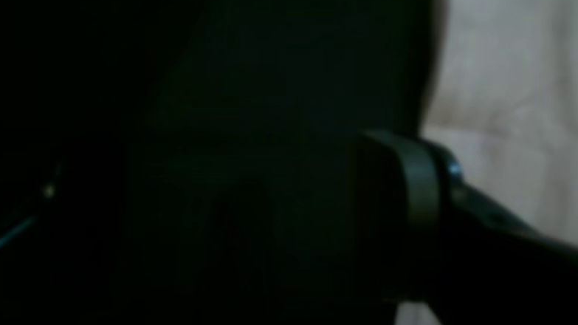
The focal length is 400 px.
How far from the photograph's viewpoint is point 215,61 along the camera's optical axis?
196 mm

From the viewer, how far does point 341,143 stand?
195 mm

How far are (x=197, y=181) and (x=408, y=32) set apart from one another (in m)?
0.12

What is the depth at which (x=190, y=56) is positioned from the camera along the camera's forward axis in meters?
0.20

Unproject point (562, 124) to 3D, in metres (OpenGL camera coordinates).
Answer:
(0.123, 0.017, -0.195)

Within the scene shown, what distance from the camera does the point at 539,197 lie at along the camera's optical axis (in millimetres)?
195

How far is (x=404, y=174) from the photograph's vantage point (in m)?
0.08

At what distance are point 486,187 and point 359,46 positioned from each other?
0.09 m

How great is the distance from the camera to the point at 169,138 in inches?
7.74

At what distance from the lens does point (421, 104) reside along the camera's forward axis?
195 mm

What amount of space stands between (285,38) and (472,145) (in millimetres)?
101

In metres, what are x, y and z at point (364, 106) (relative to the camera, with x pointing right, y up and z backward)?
(0.035, 0.026, -0.195)

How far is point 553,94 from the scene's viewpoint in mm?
195

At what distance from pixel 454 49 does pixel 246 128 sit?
10.2 cm

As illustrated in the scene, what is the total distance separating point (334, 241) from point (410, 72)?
8.7 cm

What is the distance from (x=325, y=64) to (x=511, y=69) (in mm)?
84

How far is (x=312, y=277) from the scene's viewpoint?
19.5 centimetres

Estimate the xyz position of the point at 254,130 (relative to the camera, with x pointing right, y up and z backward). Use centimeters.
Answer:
(-1.7, 1.6, -19.6)
